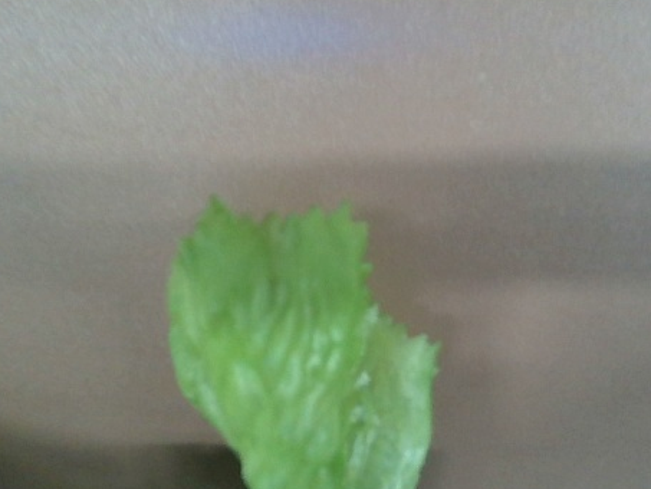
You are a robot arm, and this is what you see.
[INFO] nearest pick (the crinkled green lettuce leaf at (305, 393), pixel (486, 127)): the crinkled green lettuce leaf at (305, 393)
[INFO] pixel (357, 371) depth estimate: 11 cm
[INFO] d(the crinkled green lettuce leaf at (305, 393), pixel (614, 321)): 8 cm
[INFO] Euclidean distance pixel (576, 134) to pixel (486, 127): 2 cm
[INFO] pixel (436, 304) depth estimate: 14 cm
